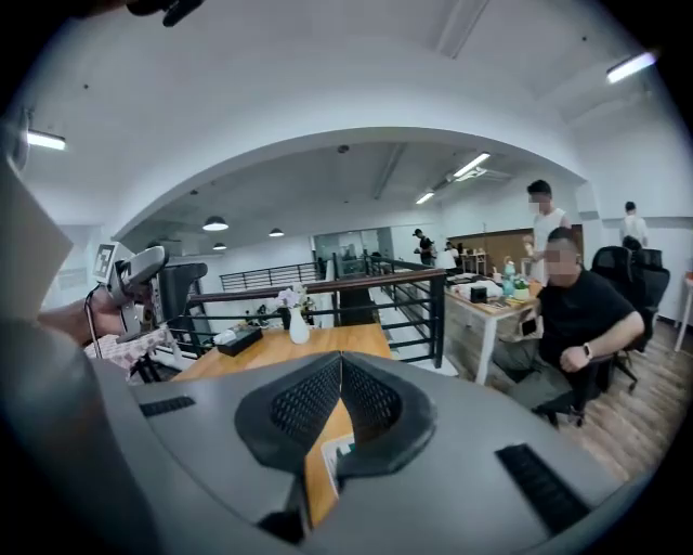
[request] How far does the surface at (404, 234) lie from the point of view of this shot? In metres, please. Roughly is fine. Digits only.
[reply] 6.0
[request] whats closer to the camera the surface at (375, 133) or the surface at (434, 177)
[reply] surface at (375, 133)
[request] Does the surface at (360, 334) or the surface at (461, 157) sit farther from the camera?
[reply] surface at (461, 157)
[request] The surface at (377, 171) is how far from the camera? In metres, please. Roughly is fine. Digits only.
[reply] 4.3
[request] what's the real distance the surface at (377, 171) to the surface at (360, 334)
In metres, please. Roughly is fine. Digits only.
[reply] 4.8
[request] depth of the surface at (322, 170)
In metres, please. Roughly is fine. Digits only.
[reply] 4.0
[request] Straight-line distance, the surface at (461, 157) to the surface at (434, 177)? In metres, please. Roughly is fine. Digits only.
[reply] 1.2
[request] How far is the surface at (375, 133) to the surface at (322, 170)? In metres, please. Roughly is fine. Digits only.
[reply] 3.4
